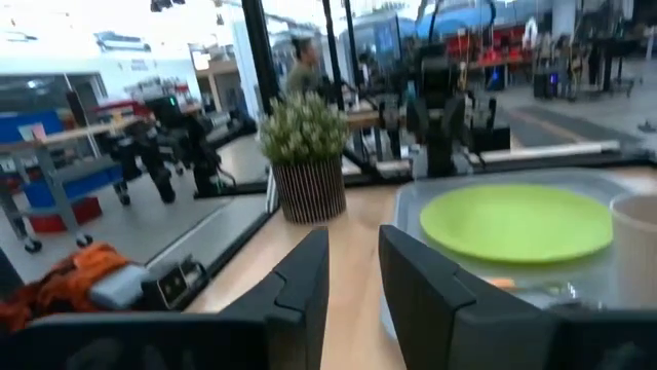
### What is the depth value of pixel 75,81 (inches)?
160.8

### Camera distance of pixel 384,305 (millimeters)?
351

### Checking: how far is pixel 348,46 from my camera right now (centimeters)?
286.5

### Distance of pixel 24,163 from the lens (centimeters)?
309.3

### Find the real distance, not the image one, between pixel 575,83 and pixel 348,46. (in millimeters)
3972

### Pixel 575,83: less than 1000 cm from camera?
yes

